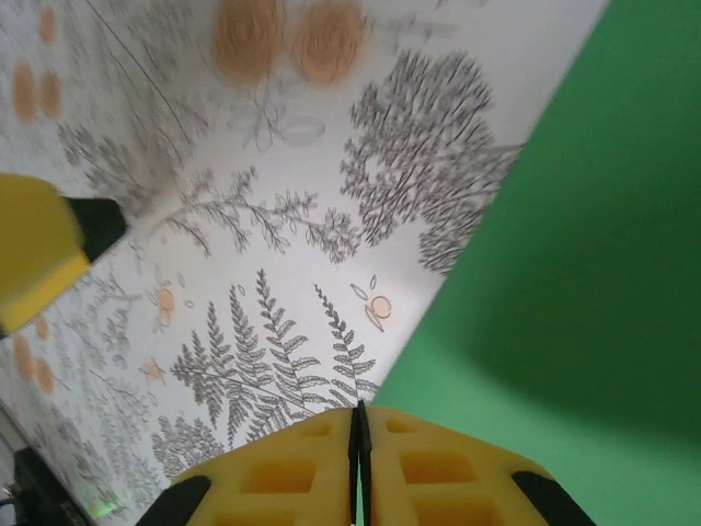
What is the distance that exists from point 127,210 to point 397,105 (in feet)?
0.54

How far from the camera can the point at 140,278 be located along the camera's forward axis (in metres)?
0.23

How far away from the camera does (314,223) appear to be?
0.504 feet

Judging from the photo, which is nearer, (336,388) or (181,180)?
(336,388)

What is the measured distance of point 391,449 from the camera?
0.07 m

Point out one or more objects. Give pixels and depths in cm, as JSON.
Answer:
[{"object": "green sheet", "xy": [570, 274], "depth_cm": 10.8}]

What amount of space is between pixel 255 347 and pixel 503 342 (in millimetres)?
103

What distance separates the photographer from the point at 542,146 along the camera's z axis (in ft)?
0.36

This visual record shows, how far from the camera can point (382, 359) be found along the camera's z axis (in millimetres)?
144

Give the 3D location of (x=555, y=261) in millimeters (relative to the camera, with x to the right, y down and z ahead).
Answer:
(52, 0, 110)

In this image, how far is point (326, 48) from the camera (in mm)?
142

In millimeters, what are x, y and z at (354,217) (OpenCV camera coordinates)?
(0, -15, 144)

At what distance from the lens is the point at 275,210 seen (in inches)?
6.46

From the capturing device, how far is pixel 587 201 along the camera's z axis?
0.341 ft

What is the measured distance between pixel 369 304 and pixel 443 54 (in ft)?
0.26

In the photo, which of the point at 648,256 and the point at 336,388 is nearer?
the point at 648,256

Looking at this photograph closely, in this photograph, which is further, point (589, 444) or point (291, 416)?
point (291, 416)

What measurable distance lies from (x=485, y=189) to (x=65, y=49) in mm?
259
